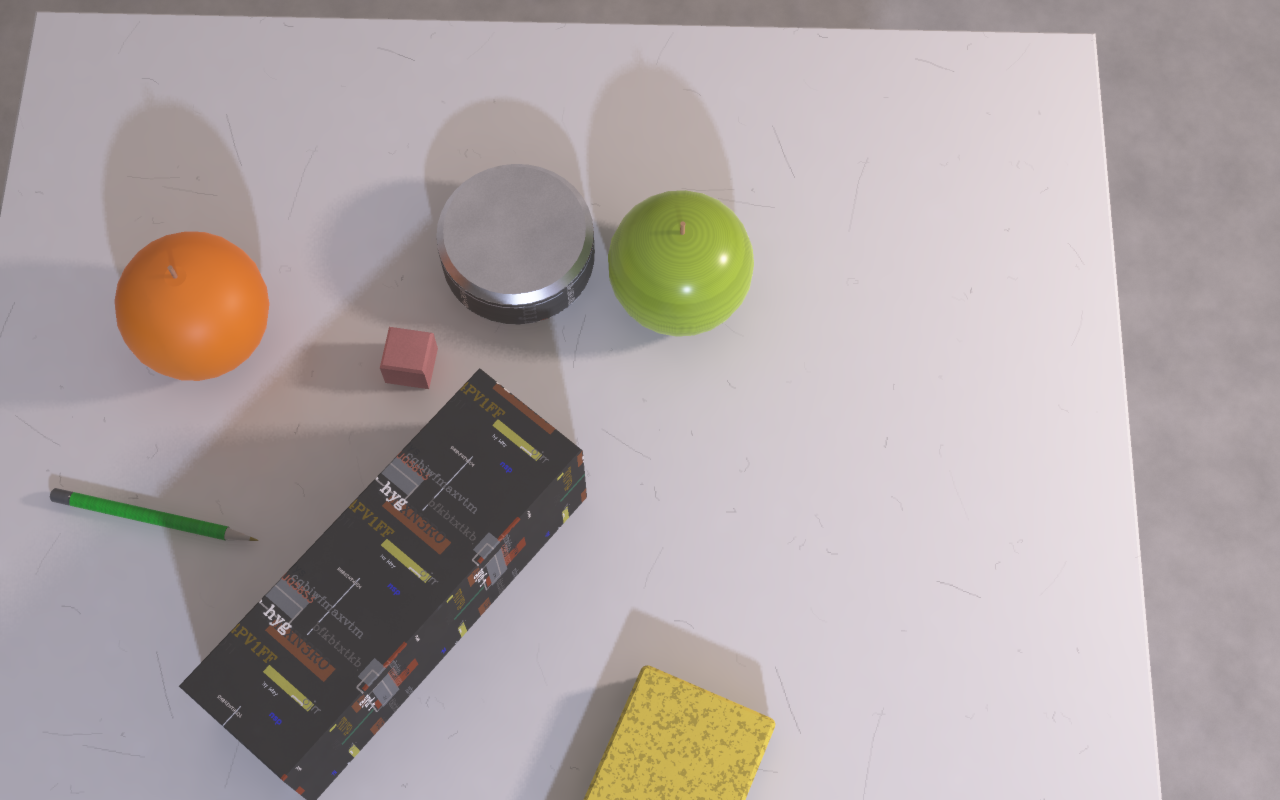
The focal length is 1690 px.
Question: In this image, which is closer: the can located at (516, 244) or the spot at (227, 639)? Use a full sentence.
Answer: In this photo, of the can located at (516, 244) and the spot at (227, 639), the one closer to the camera is the spot at (227, 639).

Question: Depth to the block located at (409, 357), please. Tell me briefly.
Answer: The depth of the block located at (409, 357) is 89.8 cm.

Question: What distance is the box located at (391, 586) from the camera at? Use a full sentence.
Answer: The estimated depth of the box located at (391, 586) from the camera is 80.0 cm.

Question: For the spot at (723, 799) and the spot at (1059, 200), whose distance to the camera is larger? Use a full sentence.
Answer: Of the pair the spot at (723, 799) and the spot at (1059, 200), the one farther out is the spot at (1059, 200).

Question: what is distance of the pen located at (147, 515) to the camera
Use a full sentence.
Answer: The distance between the lens and the pen located at (147, 515) is 88.4 cm.

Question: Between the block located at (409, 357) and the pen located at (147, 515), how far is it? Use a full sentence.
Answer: Measured in 3D, the distance from the pen located at (147, 515) to the block located at (409, 357) is 15.9 cm.

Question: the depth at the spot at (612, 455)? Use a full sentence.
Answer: From the lens, the spot at (612, 455) is about 90.4 cm away.

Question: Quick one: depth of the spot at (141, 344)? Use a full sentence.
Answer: The range from the camera to the spot at (141, 344) is 86.9 cm.

